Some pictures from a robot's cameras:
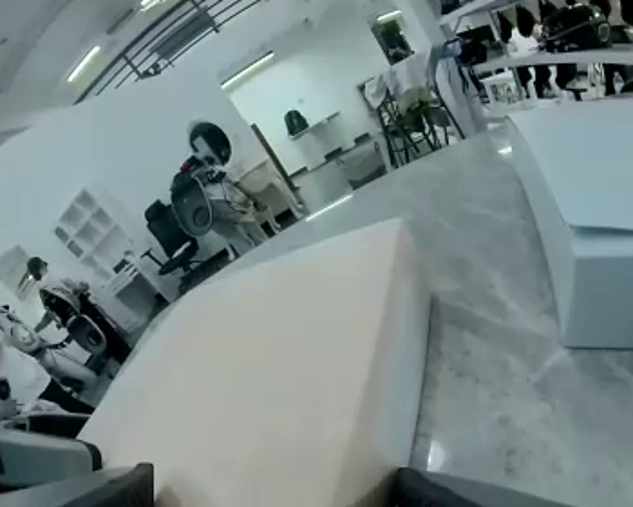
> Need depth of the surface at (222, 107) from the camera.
3.032 m
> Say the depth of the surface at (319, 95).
5.271 m
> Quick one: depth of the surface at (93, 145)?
2.796 m
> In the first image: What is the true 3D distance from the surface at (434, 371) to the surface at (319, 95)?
6.013 m
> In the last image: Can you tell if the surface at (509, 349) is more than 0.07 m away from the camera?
yes
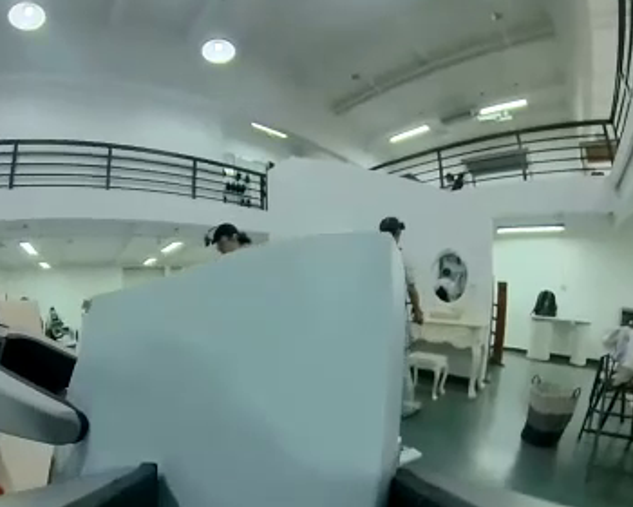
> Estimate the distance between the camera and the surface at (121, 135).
4.068 m
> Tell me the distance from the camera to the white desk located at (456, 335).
2.674 m
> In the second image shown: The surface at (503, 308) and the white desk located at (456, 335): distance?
1.817 m
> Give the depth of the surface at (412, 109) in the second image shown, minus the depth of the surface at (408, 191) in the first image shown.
6.812 m
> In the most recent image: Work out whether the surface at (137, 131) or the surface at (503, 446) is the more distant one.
the surface at (137, 131)
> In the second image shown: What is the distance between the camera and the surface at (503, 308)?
3.832 m
